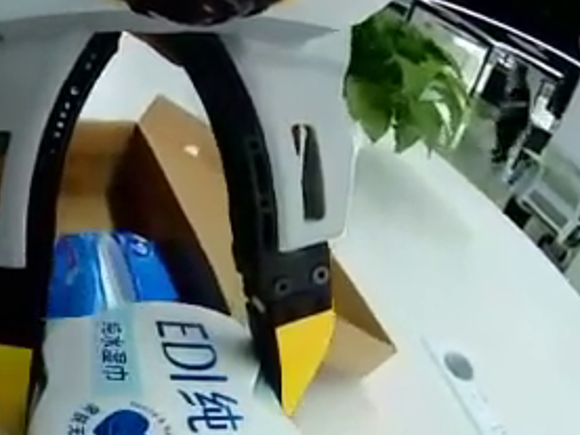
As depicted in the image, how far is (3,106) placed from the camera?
3.29 inches

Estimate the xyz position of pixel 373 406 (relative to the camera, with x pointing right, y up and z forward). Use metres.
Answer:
(0.074, -0.150, 0.339)

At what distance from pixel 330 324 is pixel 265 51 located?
8.0 centimetres

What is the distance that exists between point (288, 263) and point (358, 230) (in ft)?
1.607

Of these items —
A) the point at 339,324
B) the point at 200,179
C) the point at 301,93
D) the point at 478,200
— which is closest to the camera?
the point at 301,93

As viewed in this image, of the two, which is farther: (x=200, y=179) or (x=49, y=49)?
(x=200, y=179)

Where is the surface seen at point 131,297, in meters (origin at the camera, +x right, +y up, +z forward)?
(-0.099, -0.049, 0.263)

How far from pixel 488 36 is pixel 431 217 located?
637.4 centimetres

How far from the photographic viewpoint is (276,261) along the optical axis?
0.120 m

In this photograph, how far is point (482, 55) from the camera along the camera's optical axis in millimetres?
5868

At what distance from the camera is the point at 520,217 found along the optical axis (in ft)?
10.640

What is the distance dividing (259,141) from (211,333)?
0.064m

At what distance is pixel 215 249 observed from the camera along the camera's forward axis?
0.998ft

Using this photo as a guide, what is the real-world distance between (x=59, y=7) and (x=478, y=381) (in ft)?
1.571

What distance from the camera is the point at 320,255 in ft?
0.411

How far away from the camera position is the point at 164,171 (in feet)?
1.177

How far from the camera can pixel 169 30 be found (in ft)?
0.288

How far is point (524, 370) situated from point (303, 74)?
0.518m

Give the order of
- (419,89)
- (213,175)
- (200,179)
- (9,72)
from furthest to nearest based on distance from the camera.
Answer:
1. (419,89)
2. (213,175)
3. (200,179)
4. (9,72)

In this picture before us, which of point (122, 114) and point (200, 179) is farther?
point (122, 114)

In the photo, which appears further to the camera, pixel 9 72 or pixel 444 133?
pixel 444 133

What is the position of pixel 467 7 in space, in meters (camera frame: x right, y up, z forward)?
(2.730, 3.171, 5.684)

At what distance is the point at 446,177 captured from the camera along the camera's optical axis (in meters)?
1.059
